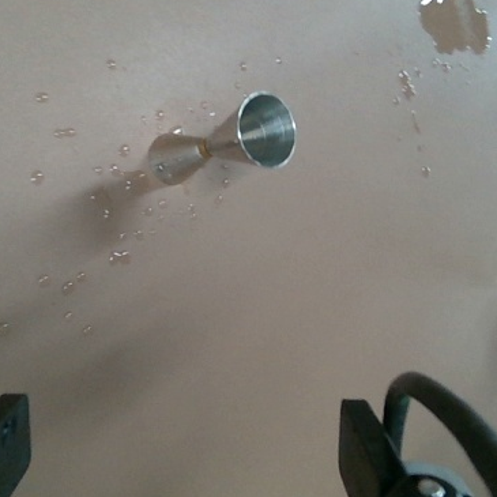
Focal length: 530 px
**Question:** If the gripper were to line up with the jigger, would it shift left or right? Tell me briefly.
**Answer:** I'm going with right.

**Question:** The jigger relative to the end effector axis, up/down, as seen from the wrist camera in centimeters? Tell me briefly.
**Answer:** Go 10.4 cm up.

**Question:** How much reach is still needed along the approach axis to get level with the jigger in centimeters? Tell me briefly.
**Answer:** That'd be 19.4 cm.

